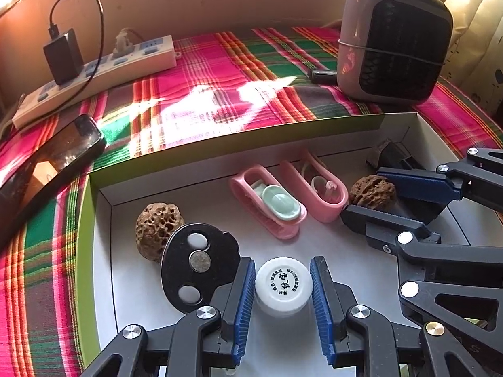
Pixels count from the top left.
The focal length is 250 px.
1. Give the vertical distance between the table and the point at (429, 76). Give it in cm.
4.9 cm
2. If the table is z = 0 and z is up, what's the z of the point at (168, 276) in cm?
2.3 cm
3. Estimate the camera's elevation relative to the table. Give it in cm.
12.8 cm
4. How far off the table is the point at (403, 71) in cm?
4.8 cm
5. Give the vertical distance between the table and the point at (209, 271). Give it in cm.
1.8 cm
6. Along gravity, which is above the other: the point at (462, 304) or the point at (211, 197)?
the point at (462, 304)
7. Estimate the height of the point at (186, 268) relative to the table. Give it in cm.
2.1 cm
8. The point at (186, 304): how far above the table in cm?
1.7 cm
